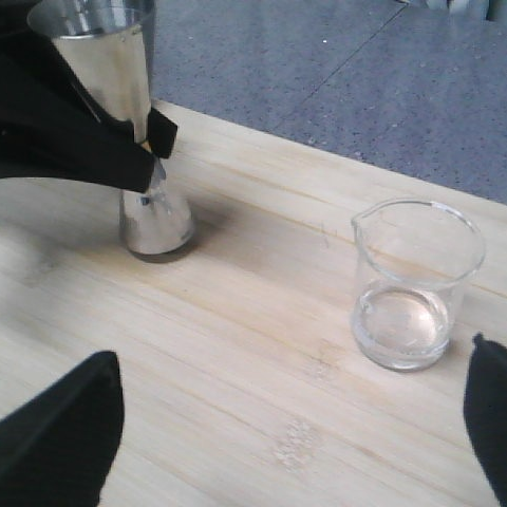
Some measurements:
Input: How much should the claw move across and up or down to aim at the jigger at 102,37 (m)?
Output: 0.068 metres left and 0.074 metres up
